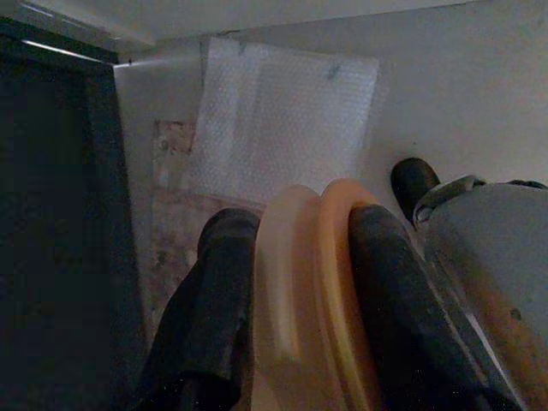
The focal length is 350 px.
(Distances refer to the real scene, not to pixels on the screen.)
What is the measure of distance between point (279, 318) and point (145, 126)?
70.1cm

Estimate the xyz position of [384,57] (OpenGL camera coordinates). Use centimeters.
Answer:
(16.6, 22.8, -53.9)

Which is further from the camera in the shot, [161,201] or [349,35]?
[161,201]

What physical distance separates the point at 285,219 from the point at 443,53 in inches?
21.81

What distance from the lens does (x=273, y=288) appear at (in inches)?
2.74

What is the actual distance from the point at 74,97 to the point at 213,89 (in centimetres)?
24.1

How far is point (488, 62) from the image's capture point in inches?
20.09

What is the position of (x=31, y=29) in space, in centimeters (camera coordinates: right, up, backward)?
(-36.6, 26.1, -51.6)

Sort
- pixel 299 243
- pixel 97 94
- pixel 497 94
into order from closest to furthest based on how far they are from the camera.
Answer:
pixel 299 243
pixel 497 94
pixel 97 94

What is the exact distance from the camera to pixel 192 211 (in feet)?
2.284

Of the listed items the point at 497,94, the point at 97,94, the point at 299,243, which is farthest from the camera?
the point at 97,94

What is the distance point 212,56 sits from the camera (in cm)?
61.4

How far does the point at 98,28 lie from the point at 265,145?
332 mm

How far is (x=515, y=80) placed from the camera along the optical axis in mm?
506

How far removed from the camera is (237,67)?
0.602 meters

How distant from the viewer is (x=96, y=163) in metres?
0.658

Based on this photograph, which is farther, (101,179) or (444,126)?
(101,179)

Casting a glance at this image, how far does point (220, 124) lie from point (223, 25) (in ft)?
0.535

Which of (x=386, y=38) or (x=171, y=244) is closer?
(x=386, y=38)

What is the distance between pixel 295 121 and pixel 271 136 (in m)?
0.051

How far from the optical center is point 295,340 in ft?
0.209

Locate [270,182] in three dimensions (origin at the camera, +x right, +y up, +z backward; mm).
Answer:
(-14, 39, -624)

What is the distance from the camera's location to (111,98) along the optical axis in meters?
0.682
